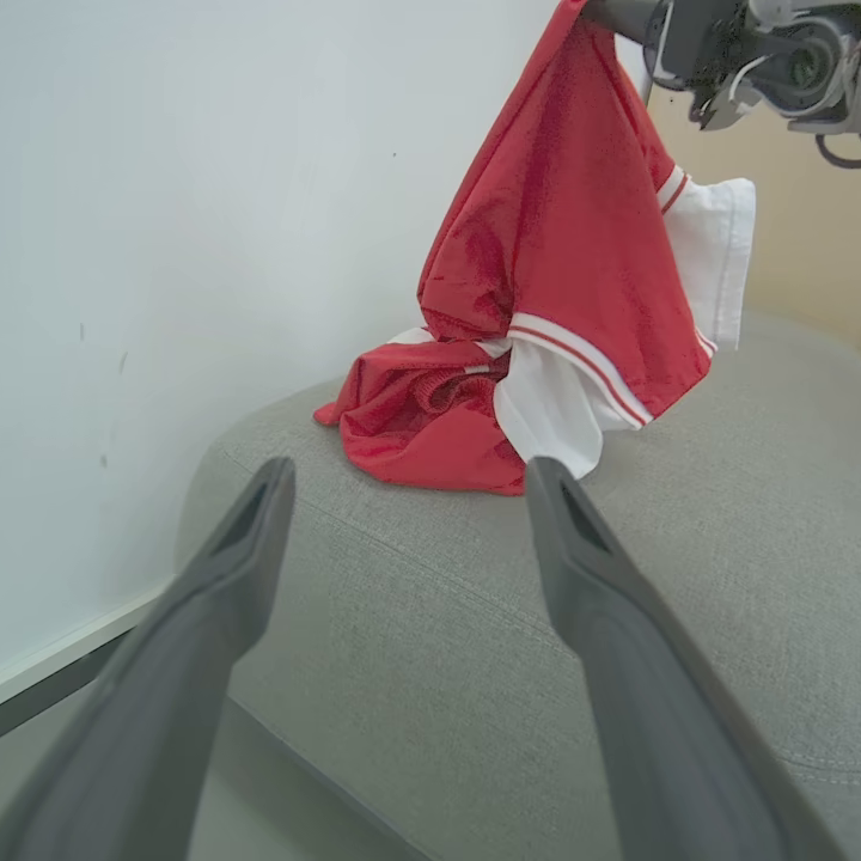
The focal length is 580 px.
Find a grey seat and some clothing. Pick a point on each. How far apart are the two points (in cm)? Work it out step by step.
Grey seat: pixel (408, 677), depth ~ 38.0 cm
Clothing: pixel (562, 348), depth ~ 37.6 cm
Difference in the image plane ~ 23.8 cm
Depth difference = 38.0 - 37.6 = 0.4 cm
Straight-line distance = sqrt(difference in the image plane**2 + depth difference**2) = sqrt(23.8**2 + 0.4**2) = 23.8 cm
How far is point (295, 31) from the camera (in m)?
0.553
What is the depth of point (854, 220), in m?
1.135
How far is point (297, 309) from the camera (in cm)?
69.8
